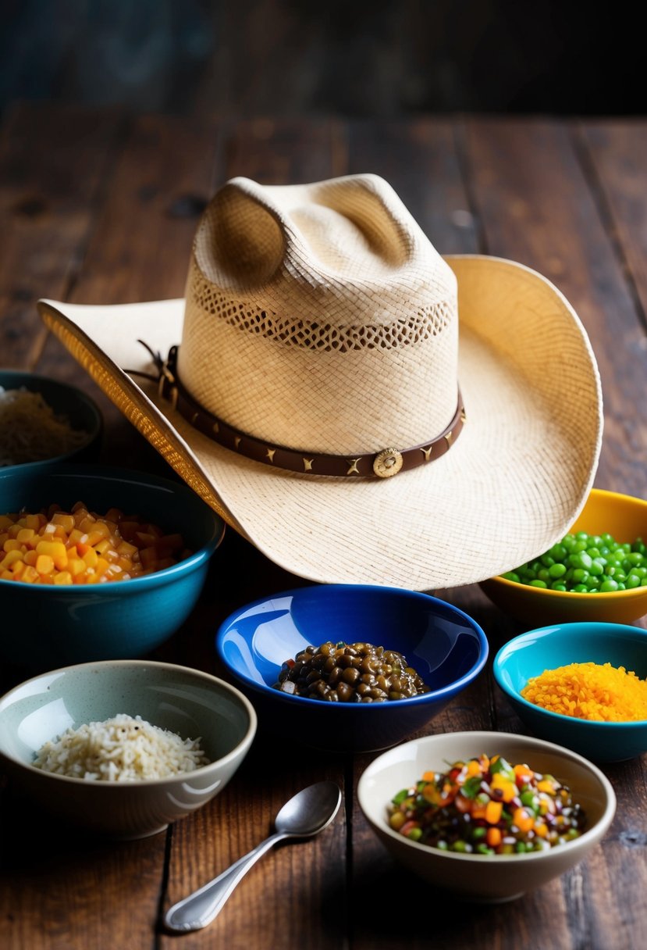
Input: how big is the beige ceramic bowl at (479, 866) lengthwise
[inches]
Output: 4.9 inches
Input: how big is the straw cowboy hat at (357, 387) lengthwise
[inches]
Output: 13.8 inches
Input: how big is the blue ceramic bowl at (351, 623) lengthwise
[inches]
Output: 5.9 inches
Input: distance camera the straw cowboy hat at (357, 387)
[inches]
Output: 39.9 inches
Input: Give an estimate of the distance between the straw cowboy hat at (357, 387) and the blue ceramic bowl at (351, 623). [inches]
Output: 5.7 inches
